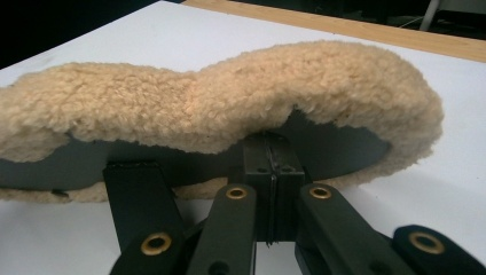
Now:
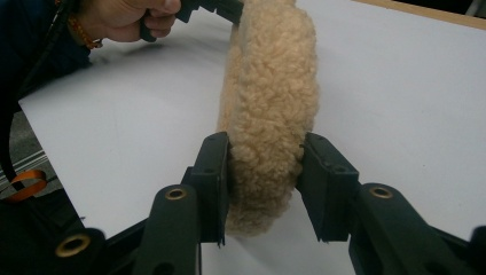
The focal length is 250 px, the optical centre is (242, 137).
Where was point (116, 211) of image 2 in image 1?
out of view
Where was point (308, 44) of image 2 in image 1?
moved
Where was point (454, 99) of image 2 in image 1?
[416, 168]
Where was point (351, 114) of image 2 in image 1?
hidden
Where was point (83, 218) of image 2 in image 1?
out of view
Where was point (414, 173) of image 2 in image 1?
out of view
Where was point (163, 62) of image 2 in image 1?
hidden
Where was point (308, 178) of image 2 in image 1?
on the gripper
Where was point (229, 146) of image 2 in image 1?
on the gripper
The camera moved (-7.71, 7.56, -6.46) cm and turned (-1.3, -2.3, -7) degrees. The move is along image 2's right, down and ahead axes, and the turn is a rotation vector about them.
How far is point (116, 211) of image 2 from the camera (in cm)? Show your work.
Match in image 1: out of view, so can't triangulate
Depth by eye ≈ 18.7 cm
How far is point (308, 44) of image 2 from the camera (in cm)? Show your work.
Match in image 1: it moved, so can't triangulate
Depth by eye ≈ 9.5 cm
